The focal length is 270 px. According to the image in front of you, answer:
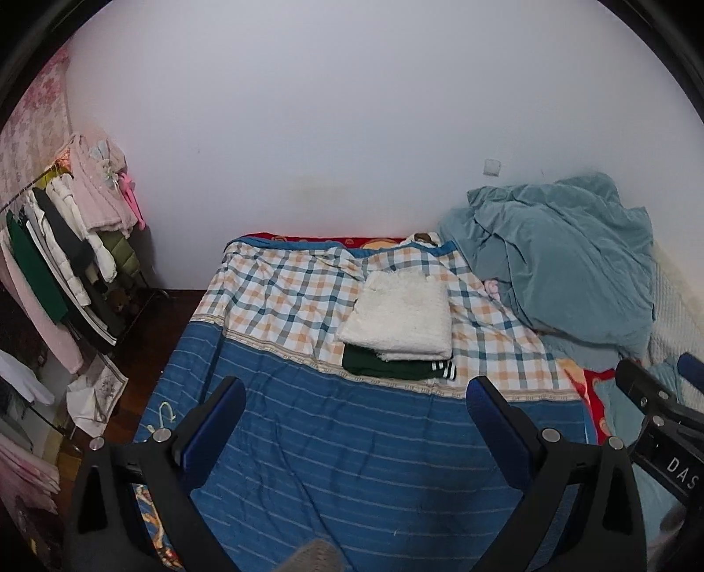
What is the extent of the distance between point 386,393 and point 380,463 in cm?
19.3

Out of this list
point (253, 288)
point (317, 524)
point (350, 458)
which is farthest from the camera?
point (253, 288)

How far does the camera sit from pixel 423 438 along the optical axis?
1.933ft

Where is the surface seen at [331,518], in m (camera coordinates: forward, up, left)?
(0.445, -0.474, 0.036)

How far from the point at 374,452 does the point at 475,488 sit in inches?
10.68

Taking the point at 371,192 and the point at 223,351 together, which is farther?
the point at 371,192

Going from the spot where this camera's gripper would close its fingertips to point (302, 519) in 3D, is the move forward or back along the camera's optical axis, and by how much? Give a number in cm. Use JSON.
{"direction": "forward", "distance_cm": 30.8}

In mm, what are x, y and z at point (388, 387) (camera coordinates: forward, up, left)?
(697, -236, -106)

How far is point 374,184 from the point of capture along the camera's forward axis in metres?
1.082

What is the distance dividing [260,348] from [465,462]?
65.9cm

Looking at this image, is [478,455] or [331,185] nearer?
[478,455]

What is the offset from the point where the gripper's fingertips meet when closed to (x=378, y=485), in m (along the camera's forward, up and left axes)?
(0.376, -0.387, -0.068)

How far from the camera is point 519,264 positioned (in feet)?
2.654

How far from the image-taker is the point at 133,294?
1414 mm

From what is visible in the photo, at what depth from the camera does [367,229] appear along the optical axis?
1.227m

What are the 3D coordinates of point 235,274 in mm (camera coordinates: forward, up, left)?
(1015, 100, 451)

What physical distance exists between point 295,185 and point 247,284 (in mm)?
482

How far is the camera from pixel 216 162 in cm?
101.7

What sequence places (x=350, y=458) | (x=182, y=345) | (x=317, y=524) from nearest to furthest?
1. (x=317, y=524)
2. (x=350, y=458)
3. (x=182, y=345)

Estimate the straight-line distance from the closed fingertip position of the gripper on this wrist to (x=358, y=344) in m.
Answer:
0.573

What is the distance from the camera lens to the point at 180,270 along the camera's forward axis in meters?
1.456

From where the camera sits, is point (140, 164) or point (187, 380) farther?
point (140, 164)

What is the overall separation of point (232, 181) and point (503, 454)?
4.306 feet

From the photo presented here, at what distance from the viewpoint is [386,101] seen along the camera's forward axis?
2.745ft

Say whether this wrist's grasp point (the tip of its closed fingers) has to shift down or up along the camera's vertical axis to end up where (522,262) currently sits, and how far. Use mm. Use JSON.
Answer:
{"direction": "up", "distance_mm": 165}

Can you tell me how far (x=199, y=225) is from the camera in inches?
48.85

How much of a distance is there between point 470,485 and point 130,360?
6.066 feet
